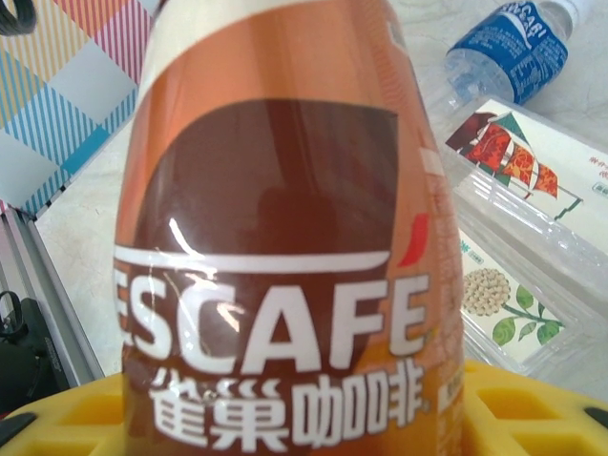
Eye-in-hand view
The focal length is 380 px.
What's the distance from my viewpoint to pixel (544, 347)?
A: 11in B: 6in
B
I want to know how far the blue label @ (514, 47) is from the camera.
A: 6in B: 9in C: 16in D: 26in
B
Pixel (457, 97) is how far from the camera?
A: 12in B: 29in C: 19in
A
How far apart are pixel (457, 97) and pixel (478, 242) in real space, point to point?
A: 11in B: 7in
B
